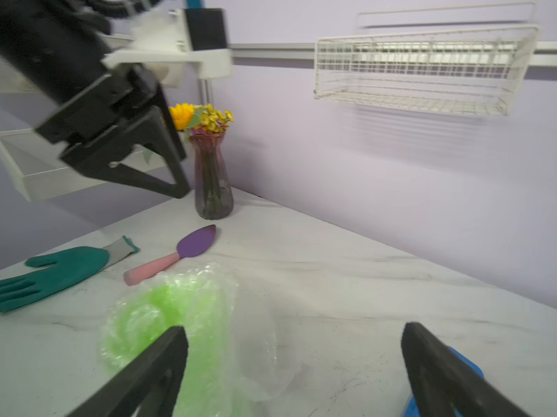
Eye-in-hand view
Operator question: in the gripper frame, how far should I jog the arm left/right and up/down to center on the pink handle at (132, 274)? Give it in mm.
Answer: 288 millimeters to the left, then 204 millimeters down
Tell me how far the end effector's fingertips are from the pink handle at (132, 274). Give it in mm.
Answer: about 436 millimeters
